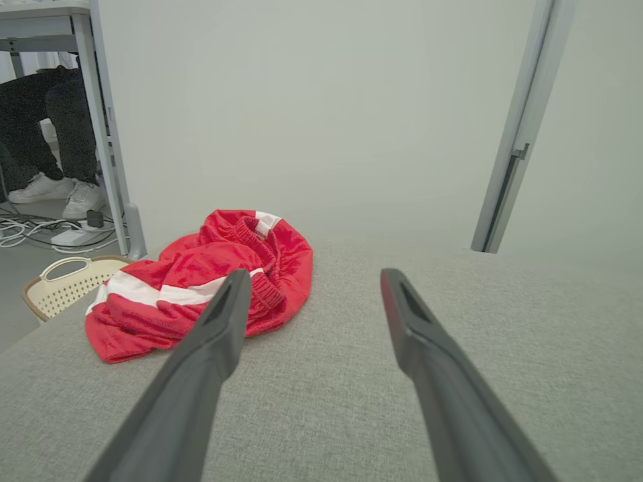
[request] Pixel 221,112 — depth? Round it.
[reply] 83 centimeters from the camera.
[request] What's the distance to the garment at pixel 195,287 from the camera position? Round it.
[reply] Roughly 31 centimeters from the viewpoint.
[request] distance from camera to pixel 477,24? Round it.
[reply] I'd estimate 66 centimeters.
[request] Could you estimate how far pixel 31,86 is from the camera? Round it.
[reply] It's about 143 centimeters away.
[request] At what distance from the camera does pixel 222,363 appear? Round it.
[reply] Roughly 8 centimeters from the viewpoint.
